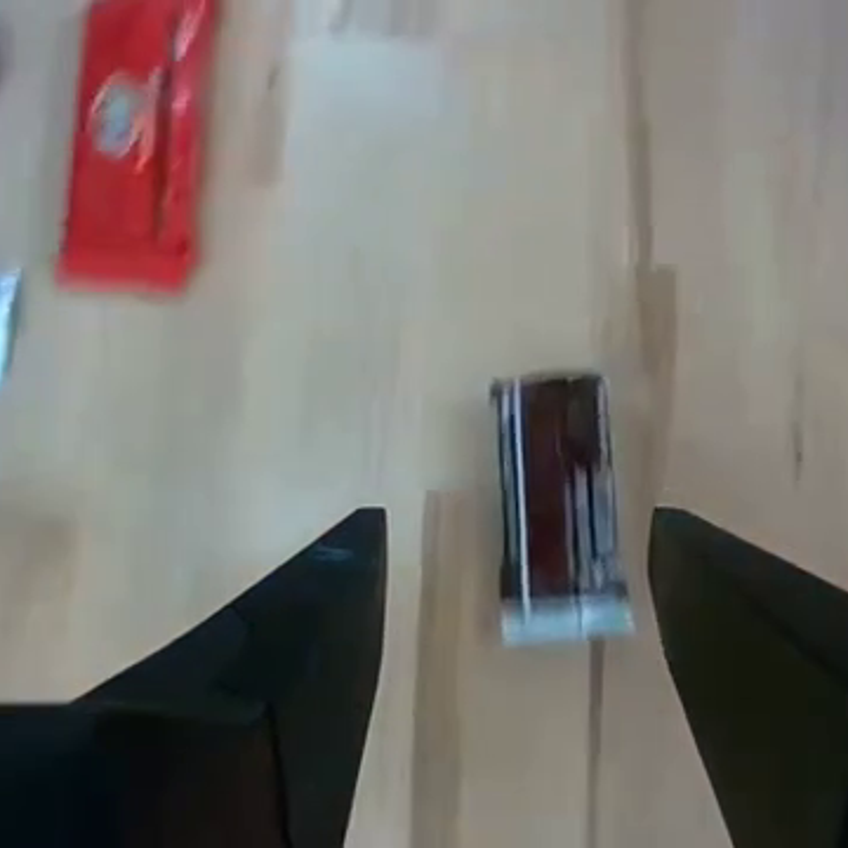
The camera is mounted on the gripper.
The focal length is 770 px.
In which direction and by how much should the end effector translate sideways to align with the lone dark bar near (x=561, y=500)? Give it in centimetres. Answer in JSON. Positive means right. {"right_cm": 1.4}
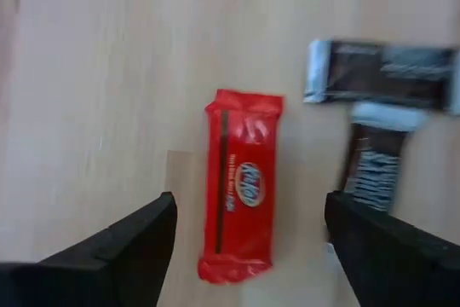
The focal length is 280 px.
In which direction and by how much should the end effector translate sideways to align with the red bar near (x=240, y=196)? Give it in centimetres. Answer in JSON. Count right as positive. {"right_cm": -0.4}
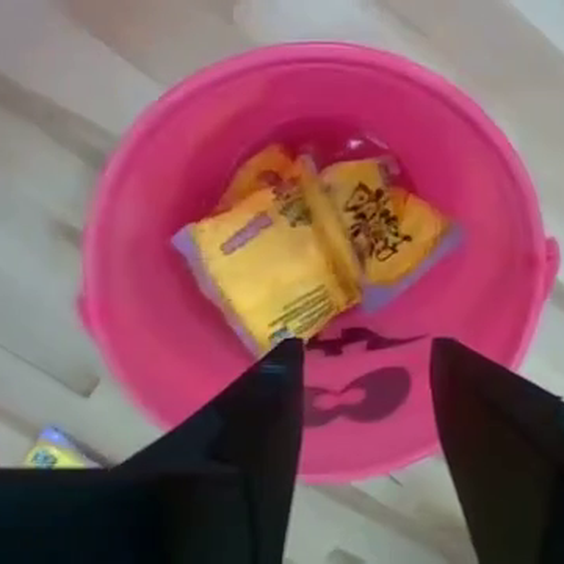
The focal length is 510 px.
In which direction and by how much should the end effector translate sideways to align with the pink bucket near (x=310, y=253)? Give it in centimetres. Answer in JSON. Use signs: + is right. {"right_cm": -2.0}
